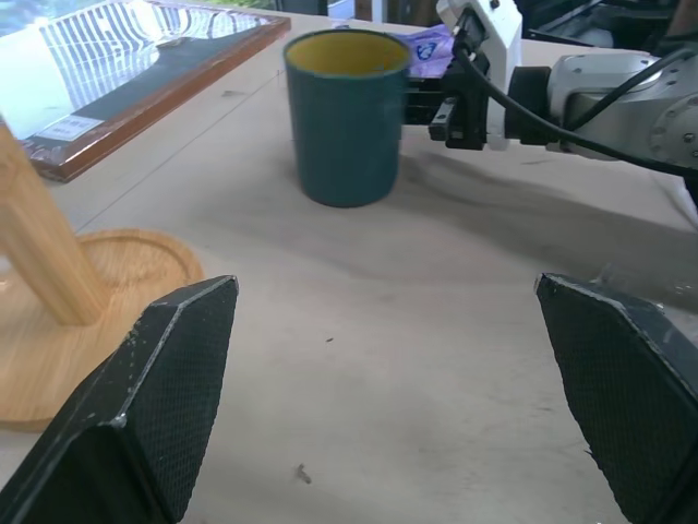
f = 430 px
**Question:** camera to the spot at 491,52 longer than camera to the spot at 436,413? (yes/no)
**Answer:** yes

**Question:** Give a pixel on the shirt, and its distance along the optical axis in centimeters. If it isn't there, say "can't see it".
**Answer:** can't see it

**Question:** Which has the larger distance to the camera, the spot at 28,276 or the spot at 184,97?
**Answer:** Comparing the spot at 184,97 and the spot at 28,276, the more distant object is the spot at 184,97.

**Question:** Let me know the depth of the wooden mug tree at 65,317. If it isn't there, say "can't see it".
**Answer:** Measured from the camera, the wooden mug tree at 65,317 is 21.5 centimetres away.

